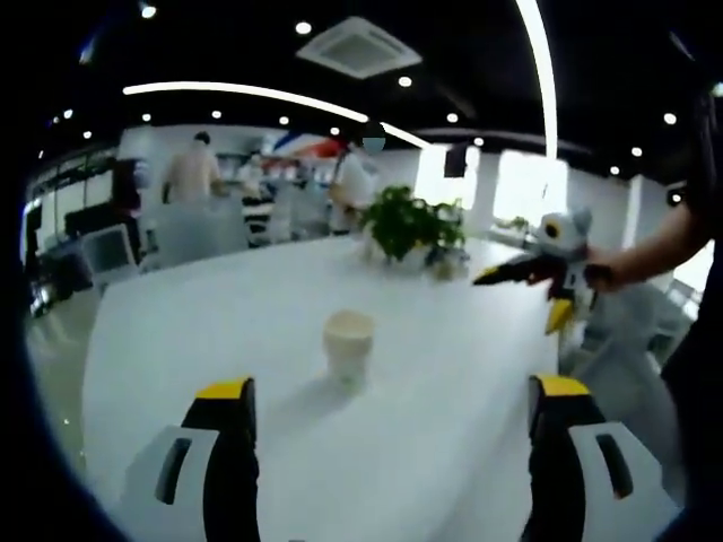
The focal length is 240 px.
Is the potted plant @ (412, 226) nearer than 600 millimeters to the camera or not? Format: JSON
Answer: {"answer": false}
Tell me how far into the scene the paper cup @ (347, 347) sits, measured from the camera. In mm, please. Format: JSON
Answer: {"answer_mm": 290}
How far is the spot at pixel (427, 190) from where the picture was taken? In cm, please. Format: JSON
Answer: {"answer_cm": 550.0}
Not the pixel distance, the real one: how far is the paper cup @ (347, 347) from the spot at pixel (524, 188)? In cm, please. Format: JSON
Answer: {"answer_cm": 531.3}
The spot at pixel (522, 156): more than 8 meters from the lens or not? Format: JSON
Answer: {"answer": false}
